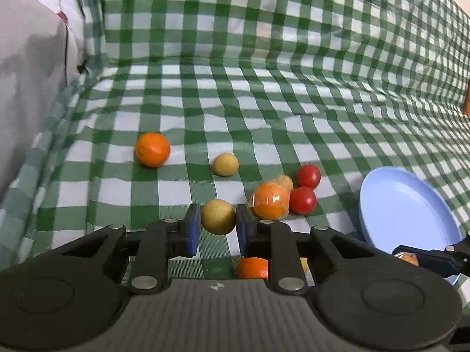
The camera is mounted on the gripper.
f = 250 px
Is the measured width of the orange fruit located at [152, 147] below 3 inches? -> yes
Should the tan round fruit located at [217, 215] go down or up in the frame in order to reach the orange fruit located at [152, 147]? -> up
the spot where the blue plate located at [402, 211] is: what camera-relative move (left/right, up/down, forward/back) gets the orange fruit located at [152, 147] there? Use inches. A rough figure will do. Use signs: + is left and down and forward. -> [-13, 3, 0]
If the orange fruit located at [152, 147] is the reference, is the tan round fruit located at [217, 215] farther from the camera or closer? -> closer
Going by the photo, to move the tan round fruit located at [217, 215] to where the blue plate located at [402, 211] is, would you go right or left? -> right
